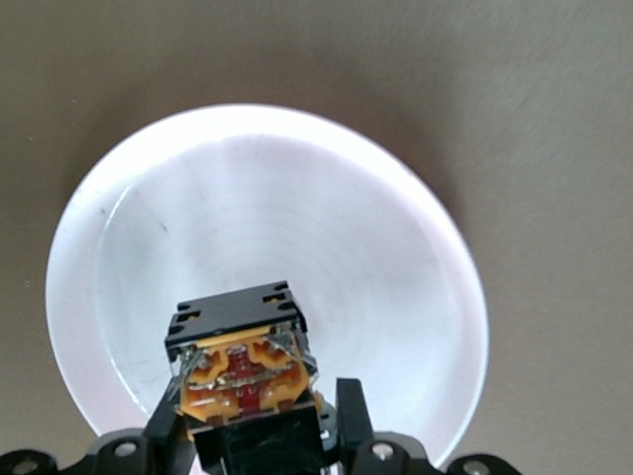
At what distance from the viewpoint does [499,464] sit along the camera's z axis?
113mm

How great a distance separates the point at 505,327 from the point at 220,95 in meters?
0.15

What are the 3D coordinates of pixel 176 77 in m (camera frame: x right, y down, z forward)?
(-0.057, -0.065, 0.212)

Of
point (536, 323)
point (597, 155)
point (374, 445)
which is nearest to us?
point (374, 445)

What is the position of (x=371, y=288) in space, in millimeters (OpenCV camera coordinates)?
(22, 21, 218)

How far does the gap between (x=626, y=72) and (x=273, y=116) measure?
12.6 centimetres

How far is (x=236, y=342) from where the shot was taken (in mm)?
129

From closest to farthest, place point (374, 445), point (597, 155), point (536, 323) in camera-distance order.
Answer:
1. point (374, 445)
2. point (597, 155)
3. point (536, 323)

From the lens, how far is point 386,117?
0.667 ft

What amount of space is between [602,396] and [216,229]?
0.567 feet

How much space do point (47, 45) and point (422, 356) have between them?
0.20 m

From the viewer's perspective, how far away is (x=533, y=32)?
0.19 metres

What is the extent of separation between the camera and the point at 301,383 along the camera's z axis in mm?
132

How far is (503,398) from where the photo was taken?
0.23m

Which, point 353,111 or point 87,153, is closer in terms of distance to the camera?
point 353,111

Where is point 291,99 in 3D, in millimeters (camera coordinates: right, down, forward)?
(-10, -54, 207)

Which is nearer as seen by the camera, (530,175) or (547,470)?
(530,175)

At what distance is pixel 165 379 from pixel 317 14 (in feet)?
0.57

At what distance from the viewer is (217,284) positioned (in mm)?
231

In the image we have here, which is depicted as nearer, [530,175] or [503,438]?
[530,175]

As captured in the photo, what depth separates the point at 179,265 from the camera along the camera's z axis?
0.757ft

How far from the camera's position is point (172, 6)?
8.04 inches

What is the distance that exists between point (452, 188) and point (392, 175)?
0.090ft
